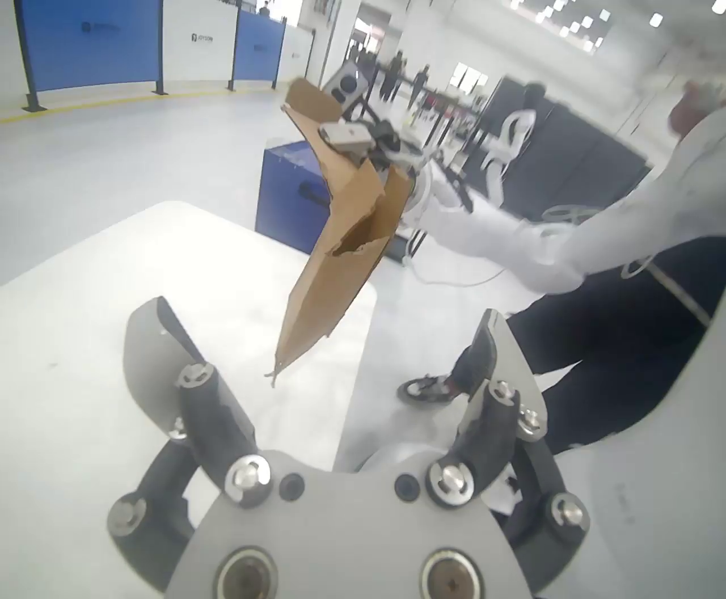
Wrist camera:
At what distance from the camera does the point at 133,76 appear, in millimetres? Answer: 2578 mm
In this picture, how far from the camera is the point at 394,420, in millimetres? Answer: 1222 mm
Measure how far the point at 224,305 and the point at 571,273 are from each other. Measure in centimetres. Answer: 63.5 cm
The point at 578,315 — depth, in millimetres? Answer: 697 mm
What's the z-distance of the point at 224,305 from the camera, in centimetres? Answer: 51.7 cm
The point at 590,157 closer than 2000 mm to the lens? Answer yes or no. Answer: No
